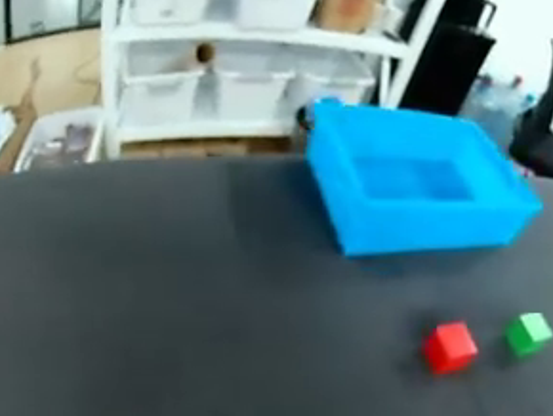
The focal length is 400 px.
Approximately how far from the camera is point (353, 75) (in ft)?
5.38

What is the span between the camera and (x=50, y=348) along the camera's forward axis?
0.867 feet

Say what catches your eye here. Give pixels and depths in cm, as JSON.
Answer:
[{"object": "blue plastic box", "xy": [420, 178], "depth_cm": 48.6}, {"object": "red cube", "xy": [449, 346], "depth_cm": 28.0}]

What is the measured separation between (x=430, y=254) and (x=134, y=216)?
30.1cm

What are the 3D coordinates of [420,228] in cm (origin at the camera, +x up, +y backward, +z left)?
(-1.7, -36.5, -13.6)

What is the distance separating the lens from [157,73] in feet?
4.75

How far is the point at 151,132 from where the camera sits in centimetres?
153.2

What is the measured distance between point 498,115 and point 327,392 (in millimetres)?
1979

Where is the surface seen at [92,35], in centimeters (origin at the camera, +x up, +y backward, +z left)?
(124.0, -244.9, 135.9)

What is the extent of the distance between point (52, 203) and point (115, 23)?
1.10 m

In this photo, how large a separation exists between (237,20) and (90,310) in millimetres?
1193

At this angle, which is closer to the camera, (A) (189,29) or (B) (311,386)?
(B) (311,386)

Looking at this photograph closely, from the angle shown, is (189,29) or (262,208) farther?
(189,29)

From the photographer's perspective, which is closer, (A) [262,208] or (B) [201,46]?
(A) [262,208]

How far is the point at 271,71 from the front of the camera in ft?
4.97

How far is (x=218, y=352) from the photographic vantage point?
11.33 inches

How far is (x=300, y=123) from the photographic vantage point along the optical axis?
1469mm

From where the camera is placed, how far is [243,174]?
0.44 meters
